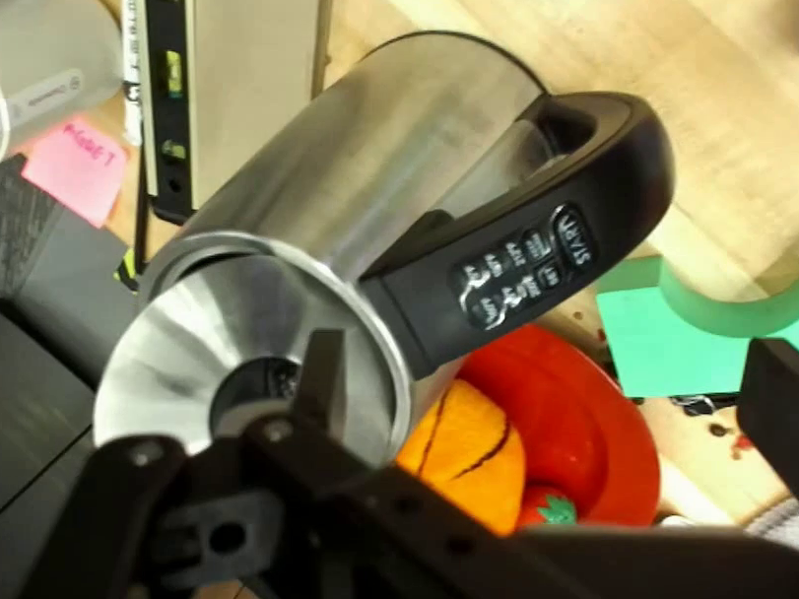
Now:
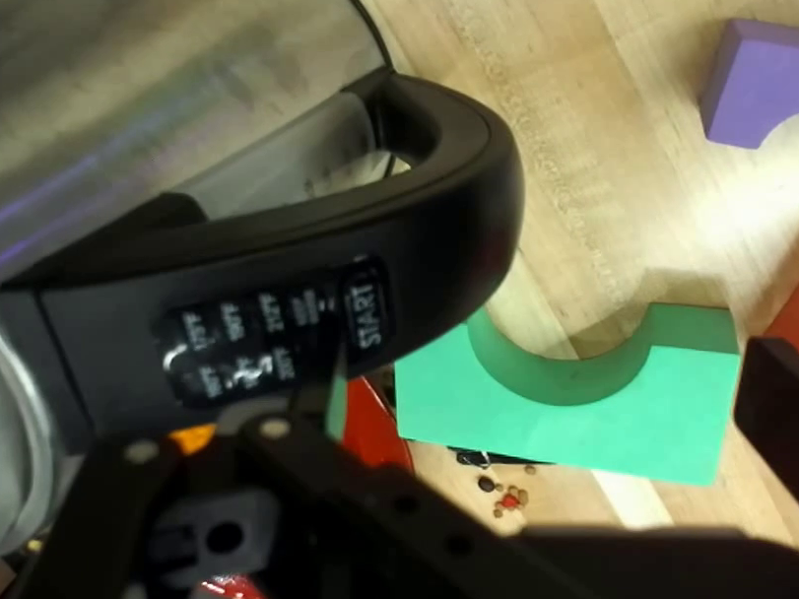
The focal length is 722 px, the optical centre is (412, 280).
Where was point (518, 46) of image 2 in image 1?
[641, 56]
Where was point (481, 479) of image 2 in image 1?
[712, 426]
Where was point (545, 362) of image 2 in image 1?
[738, 305]
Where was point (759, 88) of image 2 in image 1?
out of view
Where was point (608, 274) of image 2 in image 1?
[773, 216]
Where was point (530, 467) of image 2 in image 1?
hidden
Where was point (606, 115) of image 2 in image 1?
[730, 87]
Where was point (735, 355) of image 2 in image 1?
out of view
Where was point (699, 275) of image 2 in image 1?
out of view
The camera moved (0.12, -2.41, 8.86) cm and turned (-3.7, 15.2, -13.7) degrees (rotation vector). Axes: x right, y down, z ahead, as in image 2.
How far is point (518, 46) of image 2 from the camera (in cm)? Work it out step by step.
Match in image 1: (641, 56)
Lens distortion: small
Without the rotation = (641, 56) rotated by (3.7, -15.2, 13.7) degrees = (496, 55)
Parallax in x = 496 - 518 = -22 px
Pixels from centre = 496 - 412 = 84 px
Depth = (focal length * move right - pixels from centre * move ahead) / parallax = (722 * 0.12 - 84 * 8.86) / (-22) = (86.64 - 744.24) / (-22) = -657.6 / (-22) = 29.9 cm
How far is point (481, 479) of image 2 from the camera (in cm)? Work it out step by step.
Match in image 1: (712, 426)
Lens distortion: small
Without the rotation = (712, 426) rotated by (3.7, -15.2, 13.7) degrees = (471, 410)
Parallax in y = 410 - 479 = -69 px
Pixels from centre = 410 - 280 = 130 px
Depth = (focal length * move down - pixels from centre * move ahead) / parallax = (722 * (-2.41) - 130 * 8.86) / (-69) = (-1740.02 - 1151.8) / (-69) = -2891.82 / (-69) = 41.9 cm
